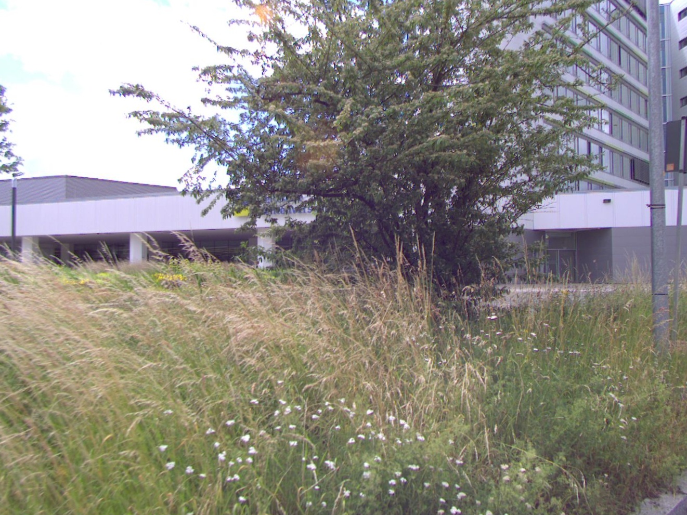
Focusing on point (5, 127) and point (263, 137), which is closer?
point (263, 137)

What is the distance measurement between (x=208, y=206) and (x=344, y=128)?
5.19 m

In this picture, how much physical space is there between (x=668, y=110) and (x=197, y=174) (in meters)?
6.19

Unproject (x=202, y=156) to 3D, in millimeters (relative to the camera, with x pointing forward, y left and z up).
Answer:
(7706, 2131, 1472)

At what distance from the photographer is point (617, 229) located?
3383 centimetres

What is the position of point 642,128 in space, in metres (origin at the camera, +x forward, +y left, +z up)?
(50.72, -28.80, 12.05)

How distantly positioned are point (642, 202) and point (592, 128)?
11.0 m

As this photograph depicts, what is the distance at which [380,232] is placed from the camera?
334 inches

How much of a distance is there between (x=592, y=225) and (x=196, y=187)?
3238 centimetres

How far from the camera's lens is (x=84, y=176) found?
4829 centimetres

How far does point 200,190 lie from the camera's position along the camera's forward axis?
7.92 metres

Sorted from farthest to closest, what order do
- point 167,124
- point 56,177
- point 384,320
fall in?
point 56,177 > point 167,124 > point 384,320

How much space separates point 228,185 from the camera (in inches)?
319

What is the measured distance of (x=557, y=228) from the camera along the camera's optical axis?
120 feet

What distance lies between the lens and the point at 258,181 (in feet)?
24.9

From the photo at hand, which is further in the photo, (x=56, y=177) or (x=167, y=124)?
(x=56, y=177)

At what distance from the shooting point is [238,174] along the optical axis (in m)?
7.77

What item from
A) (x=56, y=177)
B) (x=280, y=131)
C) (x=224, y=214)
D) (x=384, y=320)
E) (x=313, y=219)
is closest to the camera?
(x=280, y=131)

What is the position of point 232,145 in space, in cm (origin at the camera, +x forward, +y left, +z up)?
(731, 158, 153)

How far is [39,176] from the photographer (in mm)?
47893

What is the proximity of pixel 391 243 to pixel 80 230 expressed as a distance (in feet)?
108

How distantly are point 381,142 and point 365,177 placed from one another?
440mm

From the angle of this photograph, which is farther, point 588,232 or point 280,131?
point 588,232
